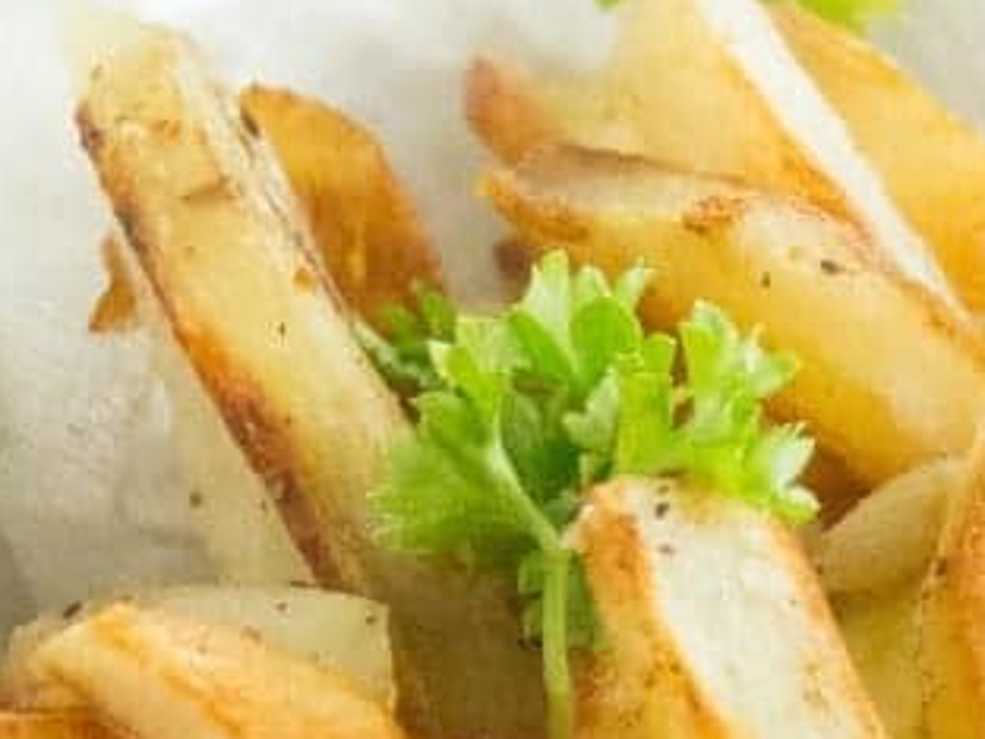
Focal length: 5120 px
1. How far away from the viewer does the parsley sprig at pixel x=573, y=437 sit? Use a full sentence.
The depth of the parsley sprig at pixel x=573, y=437 is 0.40 m.
2. So how far away from us is pixel x=573, y=203 in this picture? Use a full sentence.
By my estimate, pixel x=573, y=203 is 0.43 m from the camera.
3. I want to know how far pixel x=108, y=443 is from the camera. Use a full sentence.
The distance between the lens and pixel x=108, y=443 is 0.46 m.
4. How far back from the lens is pixel x=314, y=380? Use a full sentence.
Along the camera's viewing axis, pixel x=314, y=380 is 0.42 m out.
5. How far away from the viewer does pixel x=80, y=456 sit? Use a full sentence.
Pixel x=80, y=456 sits 0.46 m from the camera.
